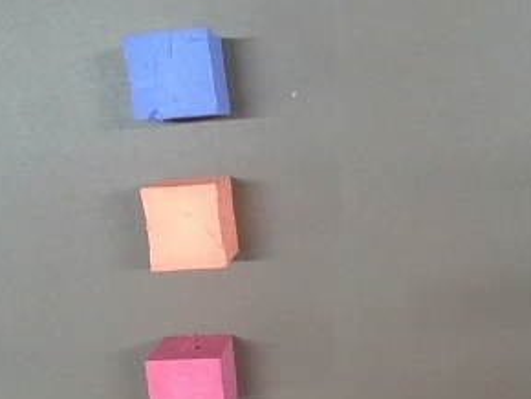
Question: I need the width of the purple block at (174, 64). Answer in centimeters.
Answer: approximately 6.7cm

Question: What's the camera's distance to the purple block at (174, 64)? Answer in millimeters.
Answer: approximately 500mm

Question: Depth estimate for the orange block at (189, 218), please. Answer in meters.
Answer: approximately 0.523m

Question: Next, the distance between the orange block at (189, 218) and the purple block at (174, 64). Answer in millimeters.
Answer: approximately 109mm

